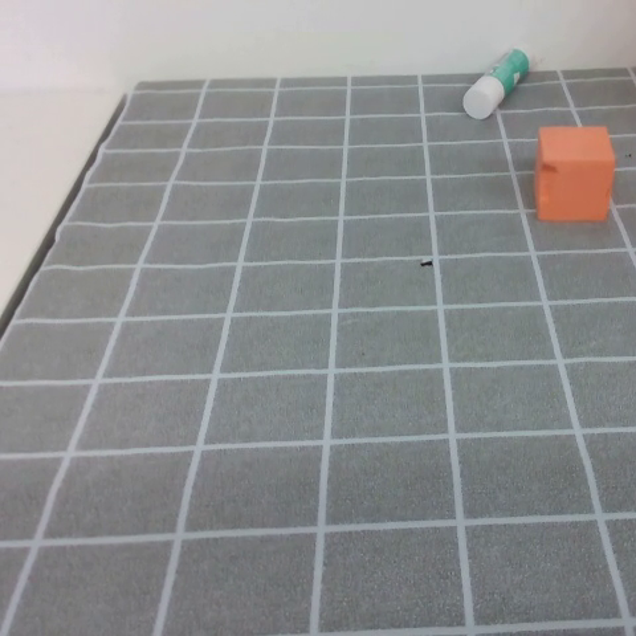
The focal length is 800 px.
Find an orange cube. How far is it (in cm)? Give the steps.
Position in the image: (575, 159)
Opposite edges: (575, 127), (575, 220)
Size in pixels = 220 - 127 = 93 px
Physical size ~ 4.9 cm
Distance from the camera = focal length * physical size / size in pixels = 800 * 4.9 / 93 = 42.2 cm
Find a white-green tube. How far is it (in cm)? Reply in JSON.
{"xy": [496, 85], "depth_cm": 53.2}
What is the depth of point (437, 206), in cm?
45.0
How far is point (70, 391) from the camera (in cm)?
34.1
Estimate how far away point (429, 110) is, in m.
0.542
